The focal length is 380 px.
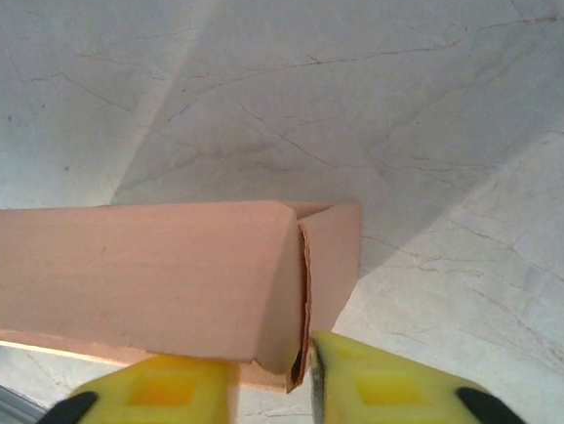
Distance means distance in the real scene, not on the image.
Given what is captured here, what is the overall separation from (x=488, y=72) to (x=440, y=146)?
0.035 metres

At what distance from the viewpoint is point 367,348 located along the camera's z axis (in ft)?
0.265

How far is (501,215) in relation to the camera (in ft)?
0.553

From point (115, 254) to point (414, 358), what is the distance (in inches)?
5.92

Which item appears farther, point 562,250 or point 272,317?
point 562,250

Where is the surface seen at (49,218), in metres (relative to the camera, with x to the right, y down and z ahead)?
(-0.076, 0.002, 0.122)

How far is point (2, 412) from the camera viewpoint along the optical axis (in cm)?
29.0

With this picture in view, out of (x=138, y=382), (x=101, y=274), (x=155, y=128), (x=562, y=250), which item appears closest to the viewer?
(x=138, y=382)

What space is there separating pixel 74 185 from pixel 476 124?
9.11 inches

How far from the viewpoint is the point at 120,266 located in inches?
3.76

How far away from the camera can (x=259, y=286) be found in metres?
0.081

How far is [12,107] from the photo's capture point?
0.252 metres

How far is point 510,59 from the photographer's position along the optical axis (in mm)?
161

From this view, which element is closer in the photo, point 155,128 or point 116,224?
point 116,224

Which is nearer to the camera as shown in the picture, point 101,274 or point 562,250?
point 101,274

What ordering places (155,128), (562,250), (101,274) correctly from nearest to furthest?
(101,274) → (562,250) → (155,128)

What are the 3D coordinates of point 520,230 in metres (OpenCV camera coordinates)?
(0.102, 0.008, 0.167)

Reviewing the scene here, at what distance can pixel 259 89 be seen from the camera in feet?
0.645

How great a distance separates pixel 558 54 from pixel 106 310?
187mm

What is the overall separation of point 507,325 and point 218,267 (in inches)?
5.81

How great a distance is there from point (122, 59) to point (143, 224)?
159 mm

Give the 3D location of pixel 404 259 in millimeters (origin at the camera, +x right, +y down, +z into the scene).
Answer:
(58, 22, 183)

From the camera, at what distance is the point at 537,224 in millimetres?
165
